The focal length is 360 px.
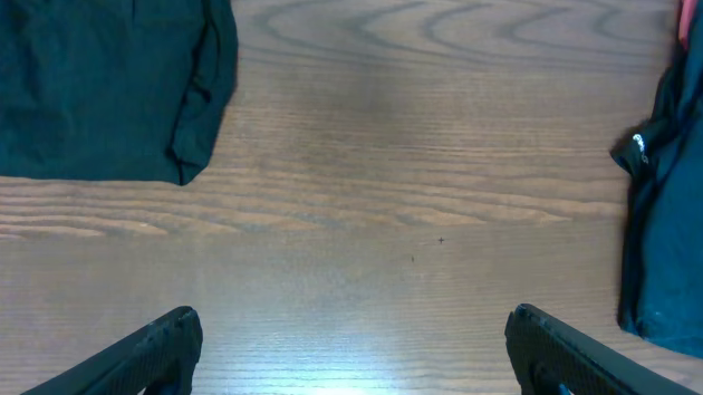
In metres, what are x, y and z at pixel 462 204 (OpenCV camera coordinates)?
(0.126, 0.008, 0.410)

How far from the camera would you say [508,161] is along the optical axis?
42.7 cm

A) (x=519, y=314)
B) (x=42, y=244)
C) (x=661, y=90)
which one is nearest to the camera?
(x=519, y=314)

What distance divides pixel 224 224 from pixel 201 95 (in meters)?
0.137

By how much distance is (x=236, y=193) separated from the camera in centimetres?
38.8

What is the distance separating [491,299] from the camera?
1.284 feet

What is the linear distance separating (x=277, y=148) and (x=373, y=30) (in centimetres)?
19.1

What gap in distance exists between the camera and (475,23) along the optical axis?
46.1 cm

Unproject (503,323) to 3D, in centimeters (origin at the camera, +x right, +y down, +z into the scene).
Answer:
(16.4, 13.5, 38.8)

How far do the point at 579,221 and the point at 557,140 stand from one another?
0.333 feet

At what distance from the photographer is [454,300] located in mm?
388

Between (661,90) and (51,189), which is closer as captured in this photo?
(51,189)

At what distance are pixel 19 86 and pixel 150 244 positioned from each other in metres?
0.200

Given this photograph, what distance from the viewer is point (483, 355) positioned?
378mm

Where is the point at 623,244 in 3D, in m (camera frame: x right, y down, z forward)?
(0.319, 0.056, 0.419)

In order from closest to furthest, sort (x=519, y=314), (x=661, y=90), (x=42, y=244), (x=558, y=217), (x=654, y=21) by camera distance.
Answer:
(x=519, y=314) → (x=42, y=244) → (x=558, y=217) → (x=661, y=90) → (x=654, y=21)

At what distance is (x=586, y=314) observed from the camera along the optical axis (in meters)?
0.398

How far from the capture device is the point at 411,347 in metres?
0.374

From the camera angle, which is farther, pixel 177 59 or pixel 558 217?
pixel 558 217

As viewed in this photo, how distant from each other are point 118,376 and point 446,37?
481 mm

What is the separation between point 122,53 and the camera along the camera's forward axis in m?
0.372

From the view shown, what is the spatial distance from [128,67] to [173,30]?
59 millimetres

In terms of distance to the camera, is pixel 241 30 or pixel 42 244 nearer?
pixel 42 244
